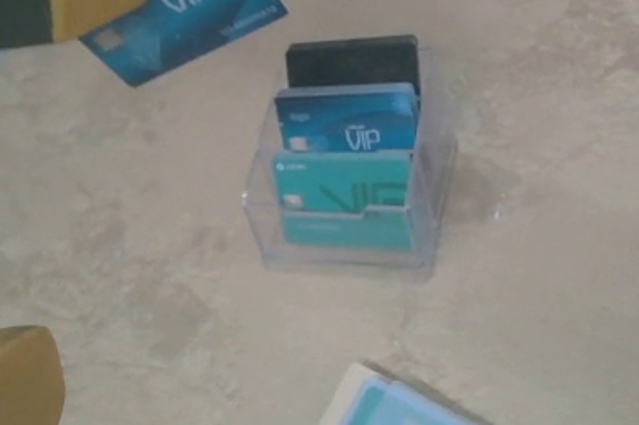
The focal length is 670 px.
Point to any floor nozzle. Not in this picture
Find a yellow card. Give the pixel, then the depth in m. Not found
Find a blue card. Give the pixel, then the depth in m. [182, 0], 0.270 m
